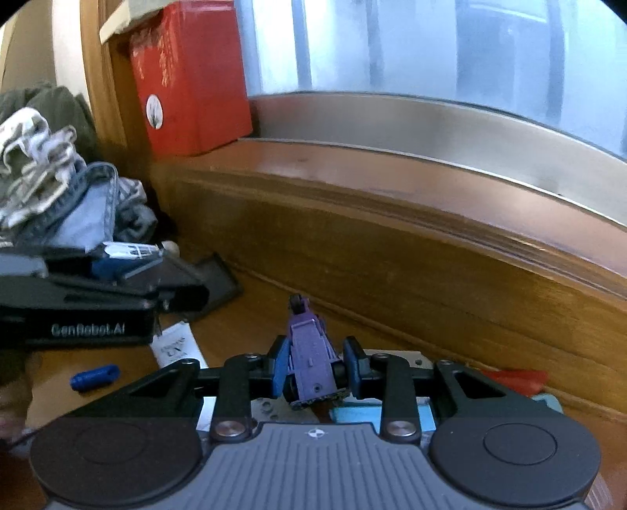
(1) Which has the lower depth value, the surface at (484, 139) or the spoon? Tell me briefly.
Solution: I'd need a view that shows the spoon, and this one doesn't.
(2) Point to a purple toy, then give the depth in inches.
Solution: (309, 353), 5 inches
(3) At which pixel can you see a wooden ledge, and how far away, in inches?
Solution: (392, 251), 7 inches
